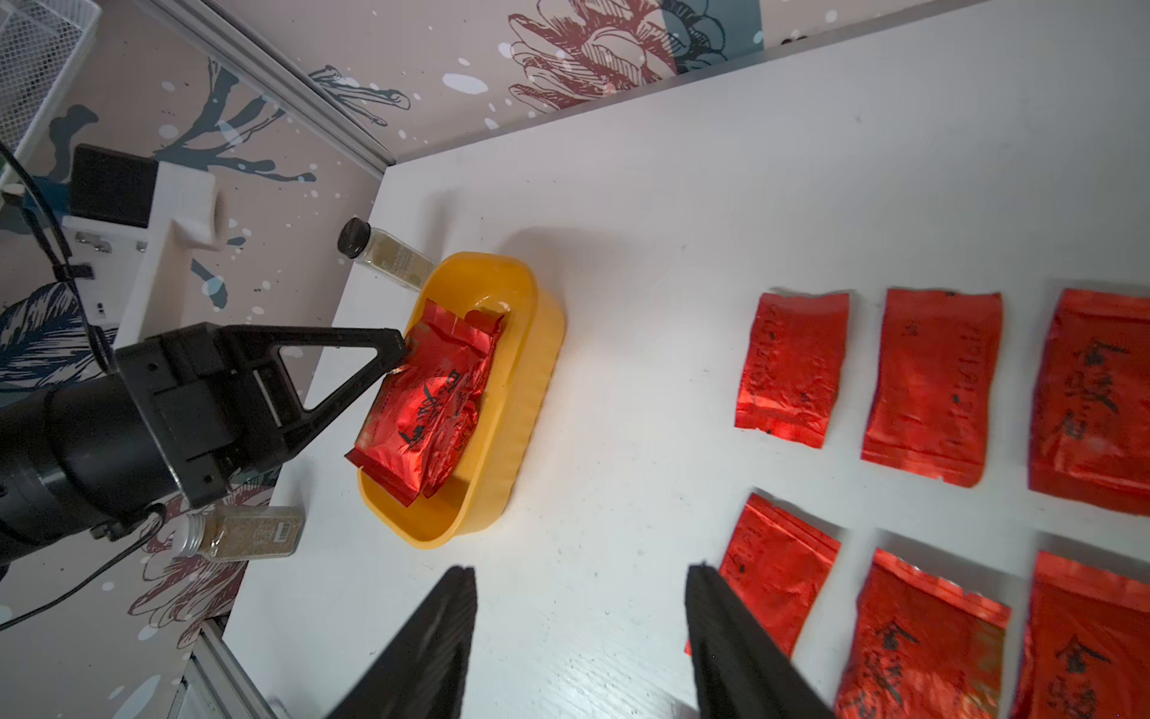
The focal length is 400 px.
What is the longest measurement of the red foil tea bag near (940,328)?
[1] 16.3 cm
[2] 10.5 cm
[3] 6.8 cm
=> 2
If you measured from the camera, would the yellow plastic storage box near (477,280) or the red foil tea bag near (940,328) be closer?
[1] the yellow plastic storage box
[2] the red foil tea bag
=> 2
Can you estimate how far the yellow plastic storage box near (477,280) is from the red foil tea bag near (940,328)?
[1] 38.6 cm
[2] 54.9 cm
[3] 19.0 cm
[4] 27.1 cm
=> 1
